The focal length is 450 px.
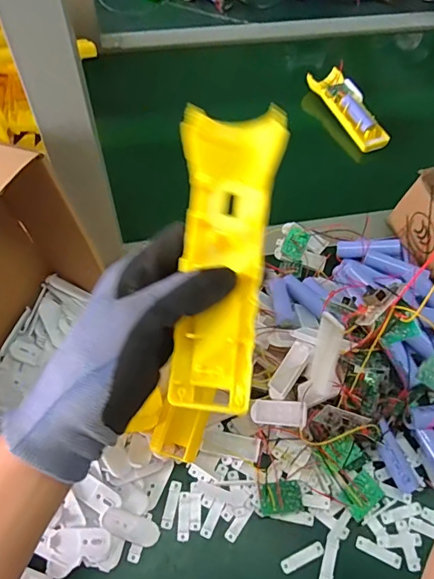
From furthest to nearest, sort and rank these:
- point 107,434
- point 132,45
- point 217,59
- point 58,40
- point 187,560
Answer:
1. point 217,59
2. point 132,45
3. point 187,560
4. point 58,40
5. point 107,434

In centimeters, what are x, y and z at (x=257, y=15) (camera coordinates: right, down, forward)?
(7.1, -47.4, 78.2)

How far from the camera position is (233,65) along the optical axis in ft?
3.056

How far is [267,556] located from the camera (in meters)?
0.372

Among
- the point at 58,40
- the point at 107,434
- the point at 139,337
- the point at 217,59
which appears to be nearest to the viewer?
the point at 139,337

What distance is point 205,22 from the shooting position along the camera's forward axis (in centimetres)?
78.2

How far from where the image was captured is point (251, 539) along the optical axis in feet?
1.234

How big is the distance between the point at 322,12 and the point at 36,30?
0.666 metres

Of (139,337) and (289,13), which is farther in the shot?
(289,13)

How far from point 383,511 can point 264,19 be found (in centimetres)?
77.0

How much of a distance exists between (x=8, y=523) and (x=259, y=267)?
0.617ft

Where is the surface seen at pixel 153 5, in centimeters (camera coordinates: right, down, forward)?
(-11.0, -49.4, 78.3)

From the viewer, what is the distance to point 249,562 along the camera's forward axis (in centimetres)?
36.9

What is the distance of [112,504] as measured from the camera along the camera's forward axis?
0.372 m

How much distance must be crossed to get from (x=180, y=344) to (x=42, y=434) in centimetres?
8.0

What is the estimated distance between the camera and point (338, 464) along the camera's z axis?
0.383m

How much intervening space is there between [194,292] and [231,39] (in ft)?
2.157

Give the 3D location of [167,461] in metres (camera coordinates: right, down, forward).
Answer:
(-0.043, 0.151, 0.397)

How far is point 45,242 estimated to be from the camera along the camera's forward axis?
41.3 centimetres

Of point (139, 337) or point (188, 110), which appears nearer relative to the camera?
point (139, 337)

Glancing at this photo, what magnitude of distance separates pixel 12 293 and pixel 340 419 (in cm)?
29.8

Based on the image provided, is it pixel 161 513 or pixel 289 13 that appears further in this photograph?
pixel 289 13

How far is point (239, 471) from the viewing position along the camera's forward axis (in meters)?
0.397
